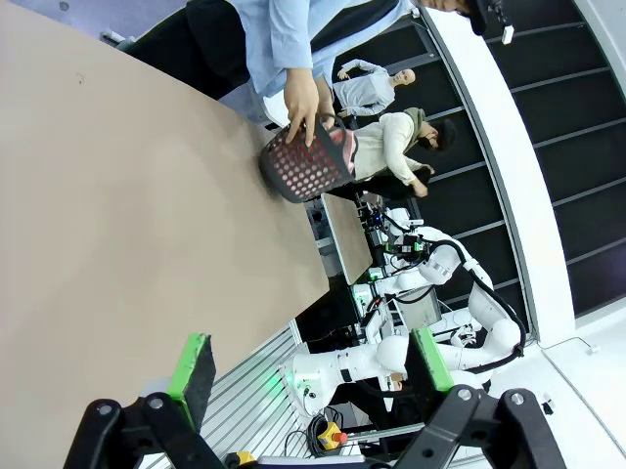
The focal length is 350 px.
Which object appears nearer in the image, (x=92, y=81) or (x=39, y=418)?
(x=39, y=418)

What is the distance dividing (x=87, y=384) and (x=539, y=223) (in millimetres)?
5148

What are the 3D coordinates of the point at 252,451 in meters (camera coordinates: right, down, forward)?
(-0.148, 0.529, 0.768)

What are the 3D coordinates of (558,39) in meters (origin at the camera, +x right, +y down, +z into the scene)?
(3.690, -3.008, 3.781)

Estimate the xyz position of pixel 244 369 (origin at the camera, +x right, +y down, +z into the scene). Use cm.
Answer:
(-17.6, 33.7, 86.7)

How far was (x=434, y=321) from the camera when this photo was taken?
3.02 meters

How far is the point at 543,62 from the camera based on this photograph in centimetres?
392.2

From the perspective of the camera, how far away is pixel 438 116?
481.9 centimetres

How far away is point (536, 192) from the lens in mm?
4178

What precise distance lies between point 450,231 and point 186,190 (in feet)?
15.83

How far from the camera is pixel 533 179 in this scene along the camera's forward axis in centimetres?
417.9

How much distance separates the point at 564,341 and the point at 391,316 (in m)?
3.14

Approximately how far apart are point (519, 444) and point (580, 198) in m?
5.43

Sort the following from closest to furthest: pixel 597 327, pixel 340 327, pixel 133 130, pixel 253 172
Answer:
1. pixel 133 130
2. pixel 253 172
3. pixel 340 327
4. pixel 597 327

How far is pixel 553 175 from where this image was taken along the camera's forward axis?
408.6 centimetres

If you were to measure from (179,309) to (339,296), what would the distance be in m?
1.72

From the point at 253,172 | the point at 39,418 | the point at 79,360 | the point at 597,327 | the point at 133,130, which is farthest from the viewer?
the point at 597,327

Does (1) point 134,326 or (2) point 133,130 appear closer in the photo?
(1) point 134,326

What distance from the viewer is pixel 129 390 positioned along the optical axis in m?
0.36

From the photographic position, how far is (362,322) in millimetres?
2147

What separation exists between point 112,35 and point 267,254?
1858 mm

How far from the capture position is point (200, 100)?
0.75 m

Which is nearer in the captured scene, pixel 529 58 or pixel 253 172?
pixel 253 172
